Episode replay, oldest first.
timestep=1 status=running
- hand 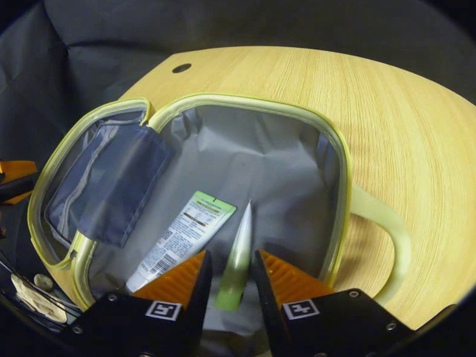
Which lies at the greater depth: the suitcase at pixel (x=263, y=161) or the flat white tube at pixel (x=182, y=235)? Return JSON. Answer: {"estimate": "suitcase"}
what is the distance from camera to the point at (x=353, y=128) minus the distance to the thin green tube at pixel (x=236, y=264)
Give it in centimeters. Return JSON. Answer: {"estimate_cm": 8.6}
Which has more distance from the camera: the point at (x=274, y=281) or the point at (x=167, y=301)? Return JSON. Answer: {"estimate": "point at (x=274, y=281)"}
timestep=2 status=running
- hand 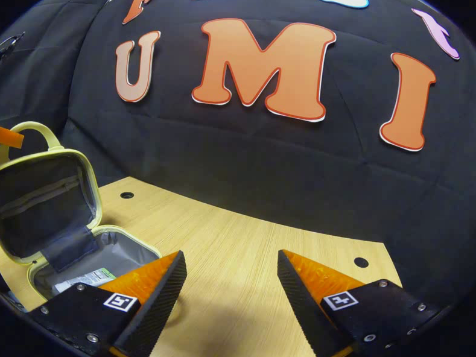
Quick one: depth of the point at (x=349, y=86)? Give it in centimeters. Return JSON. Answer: {"estimate_cm": 37.3}
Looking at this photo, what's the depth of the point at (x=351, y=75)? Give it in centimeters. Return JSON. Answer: {"estimate_cm": 35.7}
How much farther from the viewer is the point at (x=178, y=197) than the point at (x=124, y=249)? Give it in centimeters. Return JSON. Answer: {"estimate_cm": 32.3}
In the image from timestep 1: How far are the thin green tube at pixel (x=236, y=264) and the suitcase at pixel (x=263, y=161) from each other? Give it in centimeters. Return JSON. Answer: {"estimate_cm": 13.2}
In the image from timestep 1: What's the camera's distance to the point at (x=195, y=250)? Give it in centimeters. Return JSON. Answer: {"estimate_cm": 17.6}
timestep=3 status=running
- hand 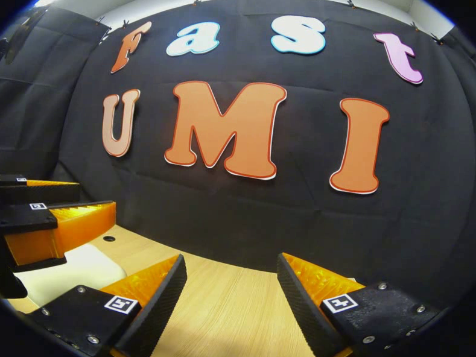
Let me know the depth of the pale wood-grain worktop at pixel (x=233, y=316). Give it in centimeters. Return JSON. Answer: {"estimate_cm": 38.2}
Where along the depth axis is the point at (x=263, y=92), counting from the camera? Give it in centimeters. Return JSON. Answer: {"estimate_cm": 51.6}
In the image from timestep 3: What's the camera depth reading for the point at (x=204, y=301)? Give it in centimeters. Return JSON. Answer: {"estimate_cm": 43.3}
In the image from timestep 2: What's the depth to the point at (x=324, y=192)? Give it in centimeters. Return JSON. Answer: {"estimate_cm": 52.1}
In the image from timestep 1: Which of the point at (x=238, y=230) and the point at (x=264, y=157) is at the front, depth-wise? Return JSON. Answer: {"estimate": "point at (x=238, y=230)"}
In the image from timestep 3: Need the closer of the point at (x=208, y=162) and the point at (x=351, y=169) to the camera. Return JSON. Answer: {"estimate": "point at (x=351, y=169)"}
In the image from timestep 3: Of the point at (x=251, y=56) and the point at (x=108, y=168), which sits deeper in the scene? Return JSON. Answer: {"estimate": "point at (x=108, y=168)"}
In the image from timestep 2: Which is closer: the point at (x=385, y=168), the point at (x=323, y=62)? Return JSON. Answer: {"estimate": "point at (x=323, y=62)"}
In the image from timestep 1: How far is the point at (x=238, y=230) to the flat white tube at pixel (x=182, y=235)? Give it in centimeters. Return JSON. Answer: {"estimate_cm": 5.8}
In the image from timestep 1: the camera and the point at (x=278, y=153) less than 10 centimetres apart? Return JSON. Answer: {"estimate": false}
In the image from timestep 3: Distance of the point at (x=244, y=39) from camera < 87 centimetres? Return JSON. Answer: {"estimate": true}
